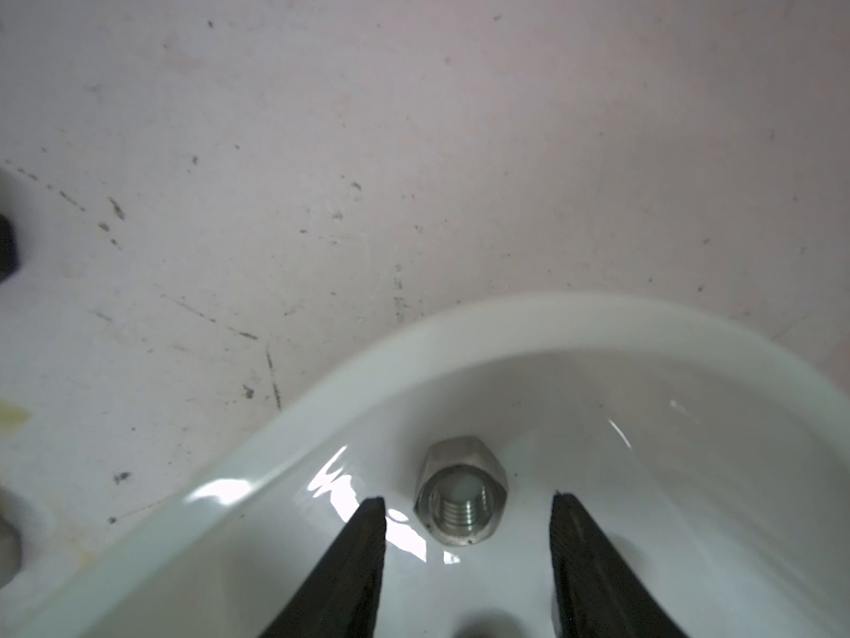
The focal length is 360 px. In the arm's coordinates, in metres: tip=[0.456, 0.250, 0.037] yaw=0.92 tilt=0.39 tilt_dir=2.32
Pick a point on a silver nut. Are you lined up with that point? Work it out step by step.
Silver nut: pixel (461, 481)
Spot straight below the gripper: (466, 517)
Gap right in the image ≈ -0.001 m
Gap up in the image ≈ 0.008 m
Image right, in the arm's axes = (cos(yaw), sin(yaw)) = (cos(0.92), sin(0.92)) = (0.606, 0.796)
Image up, in the arm's axes = (-sin(yaw), cos(yaw)) = (-0.796, 0.606)
Move = gap right × image right + gap up × image up = -0.001 × (0.606, 0.796) + 0.008 × (-0.796, 0.606) = (-0.007, 0.004) m
New position = tip + move = (0.456, 0.250) + (-0.007, 0.004) = (0.449, 0.254) m
Length of the move = √((-0.007)² + 0.004²) = 0.008 m
Lined up (within 0.02 m)? 0.008 < 0.02, so yes
